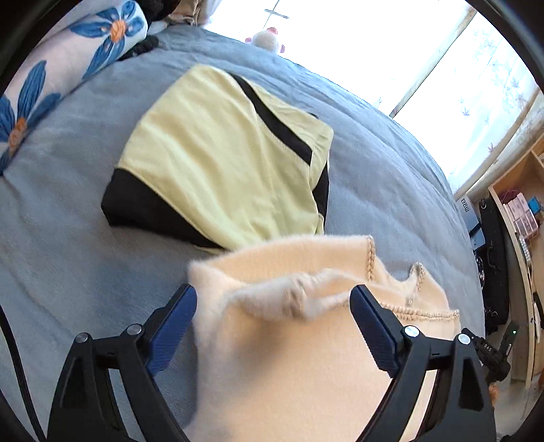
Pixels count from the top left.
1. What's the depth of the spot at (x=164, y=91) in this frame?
~28.7 centimeters.
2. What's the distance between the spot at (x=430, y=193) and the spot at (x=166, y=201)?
~76.2 centimeters.
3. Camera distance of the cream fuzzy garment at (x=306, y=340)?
~18.3 centimeters.
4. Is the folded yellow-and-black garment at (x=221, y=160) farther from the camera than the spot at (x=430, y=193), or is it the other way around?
The spot at (x=430, y=193).
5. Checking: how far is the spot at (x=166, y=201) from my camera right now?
~18.0 centimeters.
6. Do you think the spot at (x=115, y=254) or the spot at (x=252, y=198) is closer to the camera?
The spot at (x=115, y=254).
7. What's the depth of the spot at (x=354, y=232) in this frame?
~31.1 centimeters.
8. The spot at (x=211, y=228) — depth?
~19.9 centimeters.
